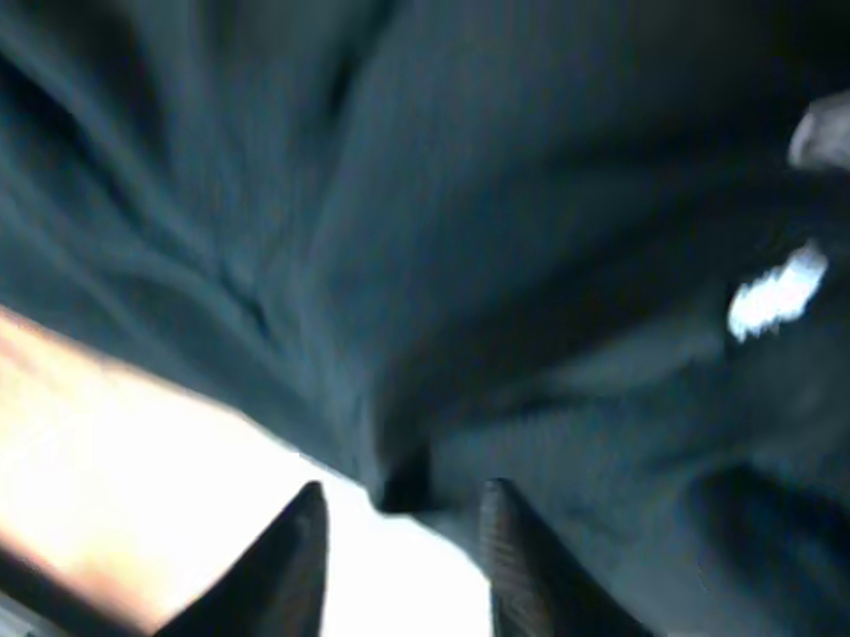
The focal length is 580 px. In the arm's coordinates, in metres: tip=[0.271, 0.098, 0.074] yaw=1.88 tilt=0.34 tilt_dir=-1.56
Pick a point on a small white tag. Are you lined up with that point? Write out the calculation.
Small white tag: pixel (776, 291)
Spot straight below the gripper: (497, 349)
Error right in the picture ~ 0.067 m
Error up in the picture ~ 0.026 m
Picture right, in the arm's axes = (cos(yaw), sin(yaw)) = (cos(1.88), sin(1.88)) = (-0.304, 0.953)
Picture up, in the arm's axes = (-sin(yaw), cos(yaw)) = (-0.953, -0.304)
Move = error right * picture right + error up * picture up = 0.067 * (-0.304, 0.953) + 0.026 * (-0.953, -0.304) = (-0.045, 0.056) m
Goal = tip + move = (0.271, 0.098) + (-0.045, 0.056) = (0.226, 0.154) m
Length of the move = sqrt((-0.045)**2 + 0.056**2) = 0.072 m
Lined up (within 0.02 m)? 0.072 >= 0.02, so no
